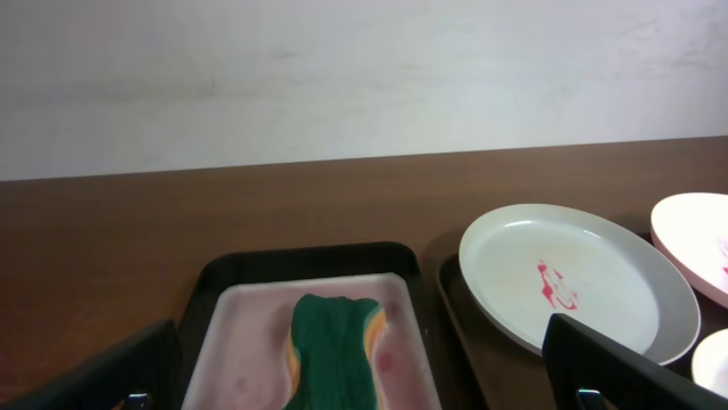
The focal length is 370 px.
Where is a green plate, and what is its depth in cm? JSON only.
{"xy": [580, 279], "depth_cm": 33.6}
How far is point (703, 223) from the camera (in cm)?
39.5
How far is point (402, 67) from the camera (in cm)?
57.7
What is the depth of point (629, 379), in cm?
6.6
